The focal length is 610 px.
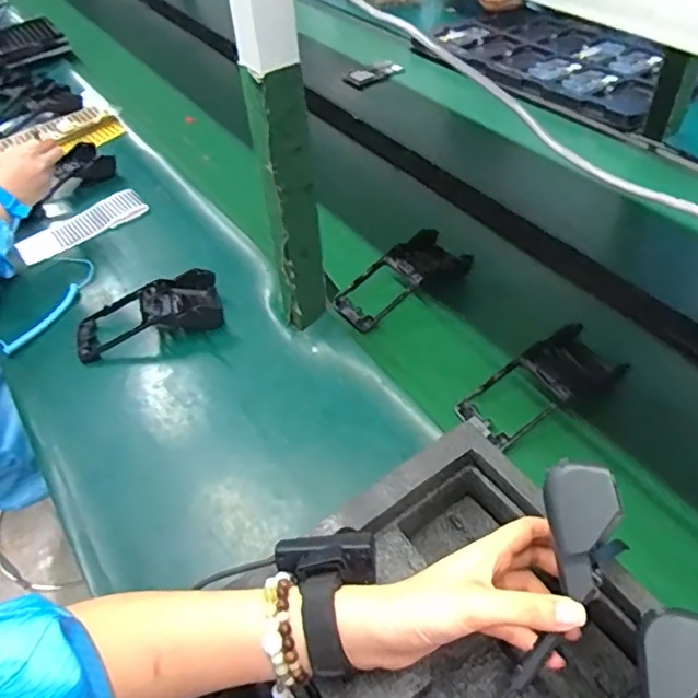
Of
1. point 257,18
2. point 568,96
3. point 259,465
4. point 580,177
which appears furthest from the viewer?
point 580,177

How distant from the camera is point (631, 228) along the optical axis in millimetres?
1169

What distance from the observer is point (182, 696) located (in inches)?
15.56

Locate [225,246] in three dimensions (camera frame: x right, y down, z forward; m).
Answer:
(-0.175, -0.146, 0.868)

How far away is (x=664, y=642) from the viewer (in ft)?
1.050

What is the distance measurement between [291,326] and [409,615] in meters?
0.428

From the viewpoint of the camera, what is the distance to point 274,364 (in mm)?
712

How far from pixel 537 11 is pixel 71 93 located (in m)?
1.025

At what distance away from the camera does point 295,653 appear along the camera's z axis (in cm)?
37.7

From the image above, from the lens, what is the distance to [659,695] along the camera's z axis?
12.12 inches

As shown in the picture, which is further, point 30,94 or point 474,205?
point 30,94

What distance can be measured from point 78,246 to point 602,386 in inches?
29.24

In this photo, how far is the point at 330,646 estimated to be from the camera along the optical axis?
0.370 metres

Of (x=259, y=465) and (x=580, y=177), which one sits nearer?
(x=259, y=465)

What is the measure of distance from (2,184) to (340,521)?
708 mm

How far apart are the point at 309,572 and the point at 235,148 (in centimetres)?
85.6

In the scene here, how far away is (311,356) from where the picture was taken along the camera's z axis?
0.708 m

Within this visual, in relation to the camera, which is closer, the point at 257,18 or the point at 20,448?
the point at 257,18

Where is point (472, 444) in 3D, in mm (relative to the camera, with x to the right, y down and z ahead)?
(104, 81, 513)

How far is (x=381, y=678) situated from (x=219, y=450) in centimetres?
30.8

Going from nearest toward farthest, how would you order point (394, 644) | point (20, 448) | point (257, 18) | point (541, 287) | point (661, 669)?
point (661, 669) → point (394, 644) → point (257, 18) → point (541, 287) → point (20, 448)

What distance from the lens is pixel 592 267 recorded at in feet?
2.736

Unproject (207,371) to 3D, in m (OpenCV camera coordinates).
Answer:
(-0.168, 0.027, 0.725)
